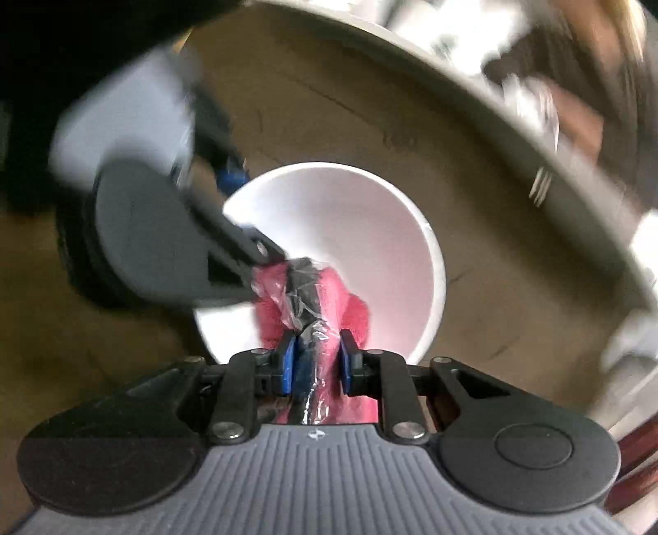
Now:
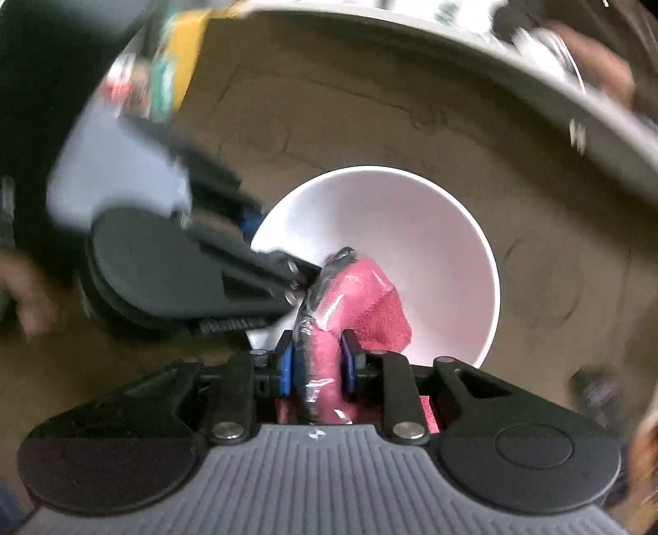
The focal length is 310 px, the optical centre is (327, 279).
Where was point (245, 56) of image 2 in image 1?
[238, 44]
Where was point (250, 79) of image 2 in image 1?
[237, 68]
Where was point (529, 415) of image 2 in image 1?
on the gripper
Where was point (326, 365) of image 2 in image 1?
moved
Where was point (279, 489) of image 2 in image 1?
on the gripper
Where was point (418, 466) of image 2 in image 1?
on the gripper
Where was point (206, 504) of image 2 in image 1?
on the gripper
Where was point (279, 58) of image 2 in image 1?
[270, 53]
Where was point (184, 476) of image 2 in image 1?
on the gripper
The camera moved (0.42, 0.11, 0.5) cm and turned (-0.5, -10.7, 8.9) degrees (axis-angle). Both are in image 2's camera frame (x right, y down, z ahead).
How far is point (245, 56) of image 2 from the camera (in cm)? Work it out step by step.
In image 1: (238, 44)
Lens distortion: too large to triangulate
Estimated depth ≈ 36.1 cm
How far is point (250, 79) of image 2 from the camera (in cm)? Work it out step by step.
In image 1: (237, 68)
Lens distortion: too large to triangulate
Estimated depth ≈ 36.2 cm
